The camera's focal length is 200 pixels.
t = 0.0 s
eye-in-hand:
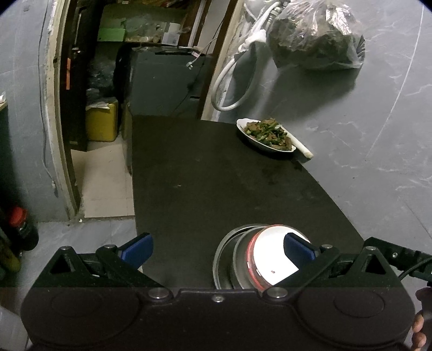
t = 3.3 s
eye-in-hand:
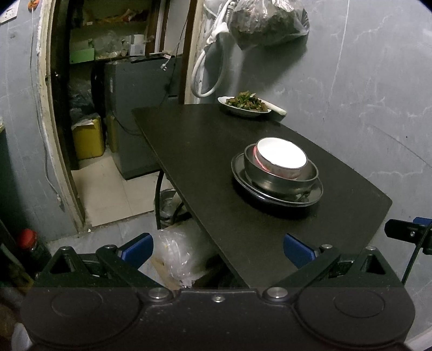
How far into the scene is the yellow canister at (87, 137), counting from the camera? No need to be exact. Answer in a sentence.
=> Seen from the camera, the yellow canister at (87, 137) lies at a depth of 1438mm.
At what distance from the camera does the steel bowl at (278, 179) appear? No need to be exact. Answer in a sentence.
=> The distance between the camera and the steel bowl at (278, 179) comes out to 269mm.
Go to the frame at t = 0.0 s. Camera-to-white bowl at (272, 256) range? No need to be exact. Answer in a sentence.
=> Measured from the camera, the white bowl at (272, 256) is 205mm away.
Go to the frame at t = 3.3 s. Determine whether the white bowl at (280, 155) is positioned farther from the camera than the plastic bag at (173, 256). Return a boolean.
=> false
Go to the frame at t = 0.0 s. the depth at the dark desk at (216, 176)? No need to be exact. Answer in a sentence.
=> The dark desk at (216, 176) lies at roughly 411mm from the camera.
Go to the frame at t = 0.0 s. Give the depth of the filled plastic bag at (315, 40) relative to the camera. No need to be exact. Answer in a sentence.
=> The filled plastic bag at (315, 40) lies at roughly 341mm from the camera.
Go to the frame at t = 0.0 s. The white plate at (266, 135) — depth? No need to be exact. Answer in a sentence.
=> Measured from the camera, the white plate at (266, 135) is 542mm away.
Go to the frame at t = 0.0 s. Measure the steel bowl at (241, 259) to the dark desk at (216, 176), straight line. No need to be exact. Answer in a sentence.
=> The straight-line distance between the steel bowl at (241, 259) and the dark desk at (216, 176) is 228mm.
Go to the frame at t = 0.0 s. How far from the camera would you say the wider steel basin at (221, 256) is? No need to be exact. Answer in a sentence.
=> The camera is separated from the wider steel basin at (221, 256) by 240mm.
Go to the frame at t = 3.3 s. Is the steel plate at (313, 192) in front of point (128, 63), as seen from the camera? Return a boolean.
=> true
